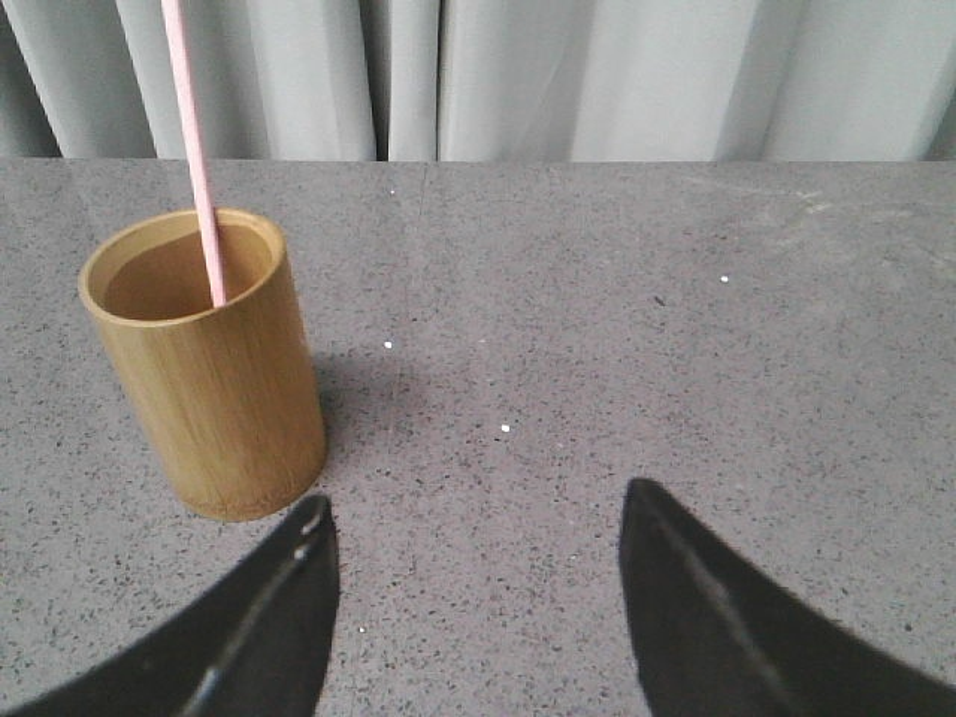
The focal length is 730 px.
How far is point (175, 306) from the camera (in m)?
0.346
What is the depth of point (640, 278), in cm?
50.3
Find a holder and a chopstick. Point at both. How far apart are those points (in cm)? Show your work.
Holder: pixel (208, 368), depth ≈ 28.6 cm
Chopstick: pixel (196, 151), depth ≈ 31.7 cm
Offset in the image plane ≈ 9.3 cm
Depth offset = 31.7 - 28.6 = 3.1 cm
Straight-line distance = sqrt(offset in the image plane^2 + depth offset^2) = sqrt(9.3^2 + 3.1^2) = 9.8 cm
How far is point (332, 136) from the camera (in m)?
0.616
